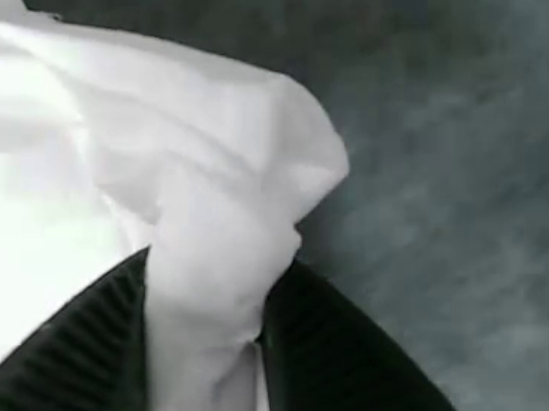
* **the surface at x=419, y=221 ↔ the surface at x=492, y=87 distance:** 0.033 metres.
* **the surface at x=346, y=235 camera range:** 0.156 metres.
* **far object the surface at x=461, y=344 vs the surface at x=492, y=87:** The surface at x=461, y=344.
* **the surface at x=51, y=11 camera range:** 0.151 metres.
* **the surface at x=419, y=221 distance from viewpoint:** 0.152 metres.
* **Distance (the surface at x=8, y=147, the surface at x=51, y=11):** 0.033 metres.
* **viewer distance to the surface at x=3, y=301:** 0.159 metres.
